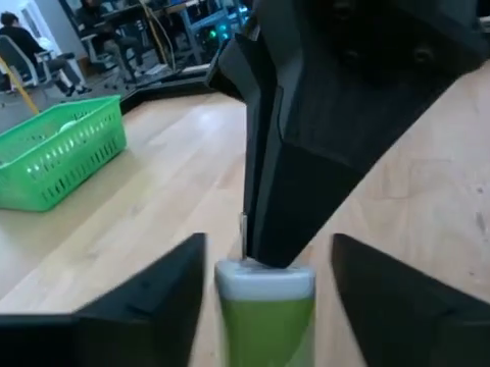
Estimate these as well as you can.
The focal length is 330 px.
[INFO] fingertips → the small green roll at (x=265, y=316) (mm): 25
